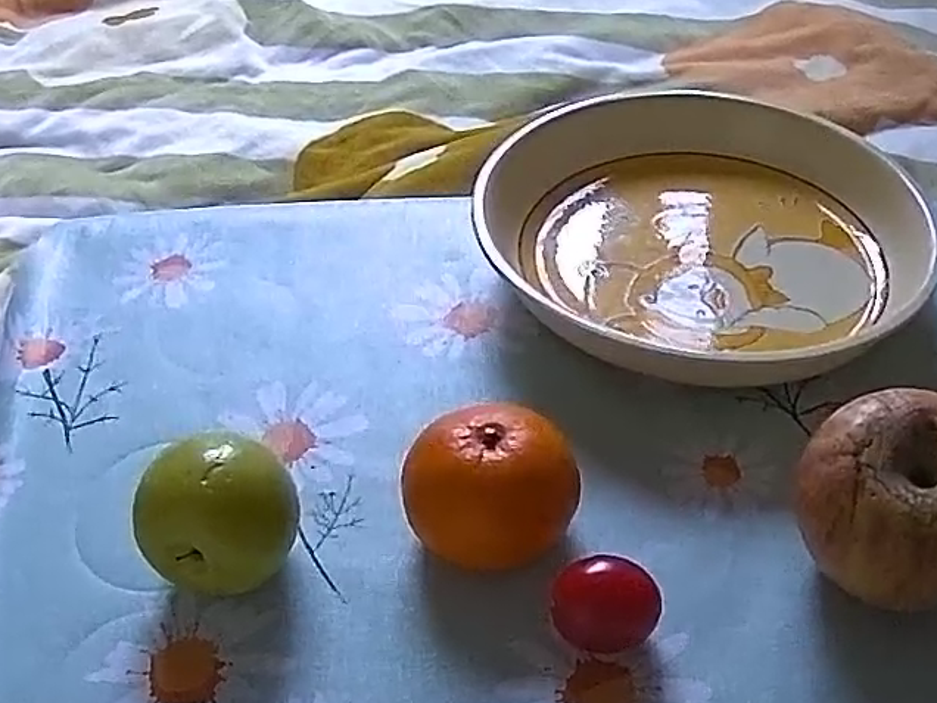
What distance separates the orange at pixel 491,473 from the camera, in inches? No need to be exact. 13 inches
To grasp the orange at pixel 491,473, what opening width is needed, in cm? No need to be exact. 6 centimetres
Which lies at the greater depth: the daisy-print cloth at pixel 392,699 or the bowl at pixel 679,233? the bowl
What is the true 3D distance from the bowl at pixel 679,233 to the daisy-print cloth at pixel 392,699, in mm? 253 millimetres
